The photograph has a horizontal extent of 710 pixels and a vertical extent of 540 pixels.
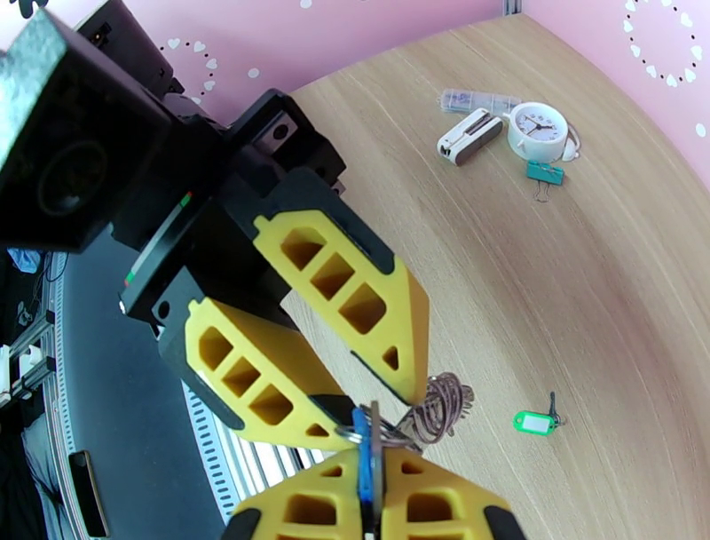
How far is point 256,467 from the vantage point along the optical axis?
1.294 ft

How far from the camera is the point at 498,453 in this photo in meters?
0.35

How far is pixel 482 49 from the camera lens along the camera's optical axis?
57.7 centimetres

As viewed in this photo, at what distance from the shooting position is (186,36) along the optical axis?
48.8 centimetres

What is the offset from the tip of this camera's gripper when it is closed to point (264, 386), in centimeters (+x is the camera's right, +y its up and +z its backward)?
(-3.1, 1.9, -0.9)

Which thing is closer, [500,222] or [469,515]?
[469,515]

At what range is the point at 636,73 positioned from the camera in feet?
1.41

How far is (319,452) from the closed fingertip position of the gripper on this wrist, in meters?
0.34

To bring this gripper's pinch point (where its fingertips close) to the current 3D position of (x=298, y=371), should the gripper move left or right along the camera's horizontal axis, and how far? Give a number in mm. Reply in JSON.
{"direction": "left", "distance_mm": 22}

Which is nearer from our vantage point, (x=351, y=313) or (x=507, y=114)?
(x=351, y=313)

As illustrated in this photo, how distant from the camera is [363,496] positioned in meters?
0.07

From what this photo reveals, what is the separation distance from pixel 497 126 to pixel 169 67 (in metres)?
0.46

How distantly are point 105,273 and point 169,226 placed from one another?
24.64 inches

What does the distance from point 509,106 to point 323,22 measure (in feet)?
1.28

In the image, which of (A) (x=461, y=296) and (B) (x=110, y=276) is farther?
(B) (x=110, y=276)

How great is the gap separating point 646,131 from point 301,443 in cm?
67.1

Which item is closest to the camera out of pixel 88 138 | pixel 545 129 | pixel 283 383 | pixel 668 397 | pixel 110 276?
pixel 88 138

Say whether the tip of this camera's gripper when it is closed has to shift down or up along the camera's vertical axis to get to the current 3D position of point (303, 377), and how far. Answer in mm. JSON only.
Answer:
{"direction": "up", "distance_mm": 21}

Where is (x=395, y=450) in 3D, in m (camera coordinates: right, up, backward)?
(0.007, -0.042, -0.085)

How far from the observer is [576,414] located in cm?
34.5

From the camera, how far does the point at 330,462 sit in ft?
0.26

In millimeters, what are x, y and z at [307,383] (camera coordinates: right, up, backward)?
(-17, -29, -102)

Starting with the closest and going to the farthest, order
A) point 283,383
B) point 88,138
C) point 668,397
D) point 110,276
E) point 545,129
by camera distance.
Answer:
point 88,138 → point 283,383 → point 668,397 → point 545,129 → point 110,276

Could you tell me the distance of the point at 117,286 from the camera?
548 mm

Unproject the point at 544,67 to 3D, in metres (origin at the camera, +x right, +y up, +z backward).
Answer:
(0.322, 0.387, -0.534)

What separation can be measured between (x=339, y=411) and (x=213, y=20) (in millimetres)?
681

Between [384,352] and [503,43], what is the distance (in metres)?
0.72
